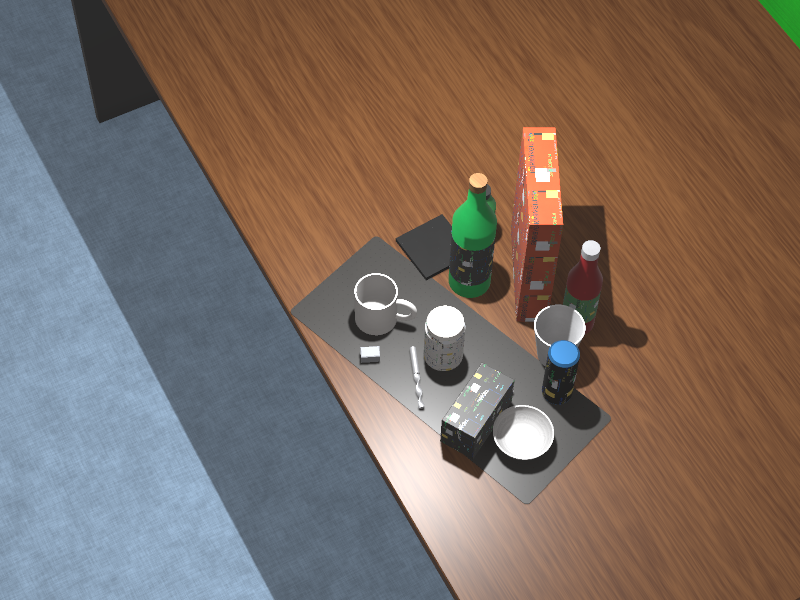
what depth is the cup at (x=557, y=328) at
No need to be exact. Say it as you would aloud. Ten feet
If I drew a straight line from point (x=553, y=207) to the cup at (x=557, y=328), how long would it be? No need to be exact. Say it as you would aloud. One foot
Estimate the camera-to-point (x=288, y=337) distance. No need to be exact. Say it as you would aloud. Twelve feet
